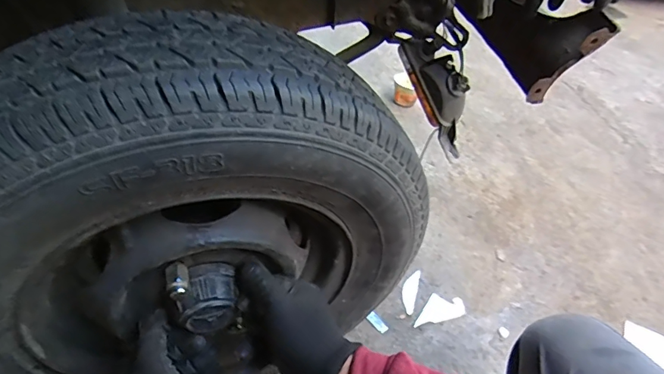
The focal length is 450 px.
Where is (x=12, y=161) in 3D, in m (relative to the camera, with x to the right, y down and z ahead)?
(-0.202, -0.016, 0.288)

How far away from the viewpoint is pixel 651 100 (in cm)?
178.6

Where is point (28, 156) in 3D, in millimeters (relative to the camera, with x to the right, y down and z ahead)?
(-193, -20, 289)

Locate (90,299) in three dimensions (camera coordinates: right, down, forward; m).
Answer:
(-0.239, 0.111, 0.450)

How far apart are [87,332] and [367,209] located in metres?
0.338

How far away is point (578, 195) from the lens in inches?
51.55

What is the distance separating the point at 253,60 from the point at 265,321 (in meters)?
0.259

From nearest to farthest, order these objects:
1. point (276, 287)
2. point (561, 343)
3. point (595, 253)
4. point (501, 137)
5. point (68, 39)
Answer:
point (68, 39) < point (276, 287) < point (561, 343) < point (595, 253) < point (501, 137)

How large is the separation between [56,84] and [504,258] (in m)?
1.039

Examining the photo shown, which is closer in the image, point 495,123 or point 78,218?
point 78,218

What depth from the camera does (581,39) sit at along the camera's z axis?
1.779 ft

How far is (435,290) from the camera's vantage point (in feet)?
3.318

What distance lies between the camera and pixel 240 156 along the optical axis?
1.104 ft

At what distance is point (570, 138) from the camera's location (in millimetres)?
1509

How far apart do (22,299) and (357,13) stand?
515 mm

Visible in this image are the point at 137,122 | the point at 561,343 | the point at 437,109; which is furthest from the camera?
the point at 437,109

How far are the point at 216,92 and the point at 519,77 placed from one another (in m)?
0.489

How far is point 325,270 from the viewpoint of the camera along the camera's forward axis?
574mm

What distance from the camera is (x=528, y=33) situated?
586 millimetres

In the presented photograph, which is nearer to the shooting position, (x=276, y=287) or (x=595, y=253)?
(x=276, y=287)

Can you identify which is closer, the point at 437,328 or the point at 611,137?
the point at 437,328

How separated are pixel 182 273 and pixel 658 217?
1371 millimetres

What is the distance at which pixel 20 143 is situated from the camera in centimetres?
28.6
